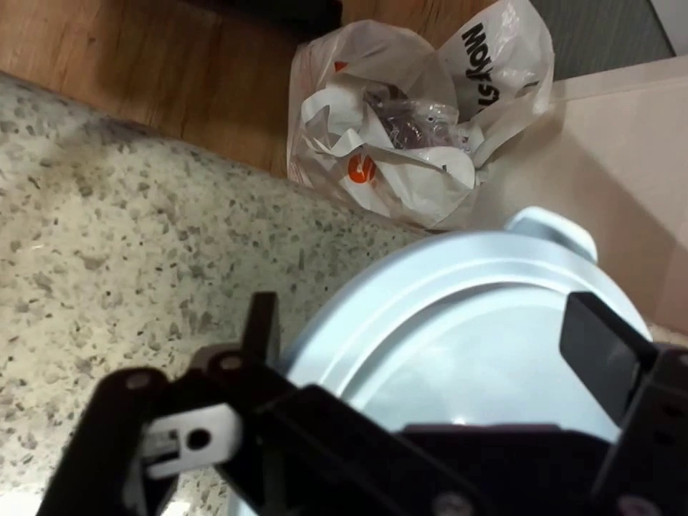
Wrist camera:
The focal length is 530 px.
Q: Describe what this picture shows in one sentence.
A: A robot gripper's dark jaws are over a round, pale blue-grey item on a speckled countertop, with a crumpled plastic bag and a brown wood-look surface beyond it.
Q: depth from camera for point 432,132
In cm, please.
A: About 82.6 centimeters.
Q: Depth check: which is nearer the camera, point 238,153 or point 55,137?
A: Point 55,137.
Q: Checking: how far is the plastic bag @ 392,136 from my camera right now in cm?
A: About 85.5 centimeters.
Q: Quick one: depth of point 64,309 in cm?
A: About 18.7 centimeters.
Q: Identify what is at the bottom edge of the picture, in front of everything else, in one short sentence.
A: It is a dark robot gripper.
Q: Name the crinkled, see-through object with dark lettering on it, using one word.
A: Bag
